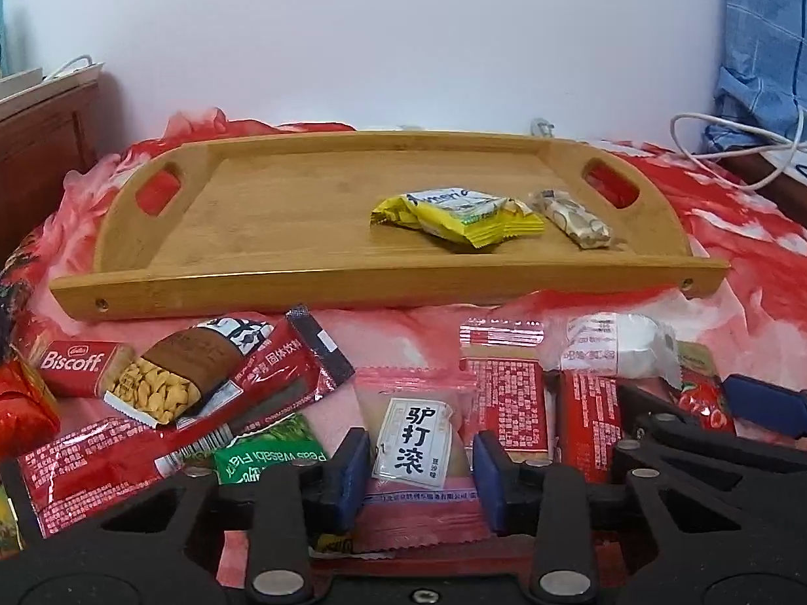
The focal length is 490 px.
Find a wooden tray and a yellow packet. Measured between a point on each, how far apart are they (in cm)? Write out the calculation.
Wooden tray: pixel (265, 224), depth ≈ 29.7 cm
Yellow packet: pixel (462, 216), depth ≈ 25.9 cm
Gap across the image ≈ 12.2 cm
Depth gap = 29.7 − 25.9 = 3.8 cm
Straight-line distance = √(gap across the image² + depth gap²) = √(12.2² + 3.8²) = 12.8 cm
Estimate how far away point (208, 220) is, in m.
0.30
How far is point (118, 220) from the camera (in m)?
0.25
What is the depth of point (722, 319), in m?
0.24
